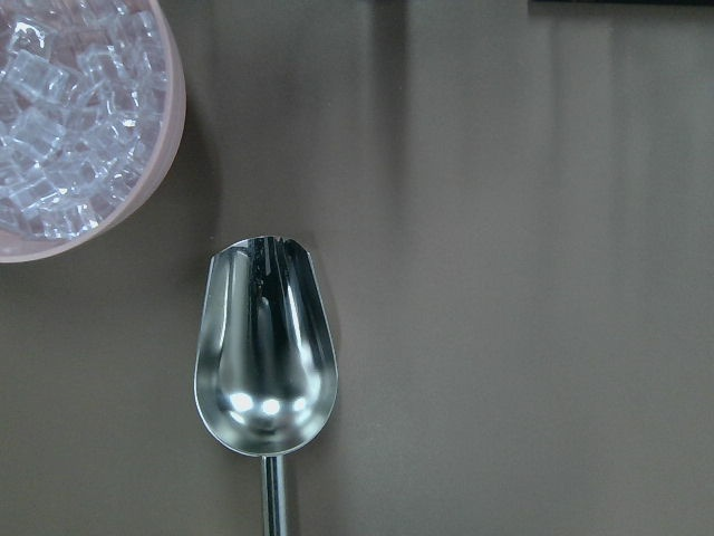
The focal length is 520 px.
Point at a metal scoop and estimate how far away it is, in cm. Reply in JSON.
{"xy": [266, 367], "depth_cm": 35.6}
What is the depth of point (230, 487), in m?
0.395
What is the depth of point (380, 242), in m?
0.376
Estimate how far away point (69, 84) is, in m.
0.326
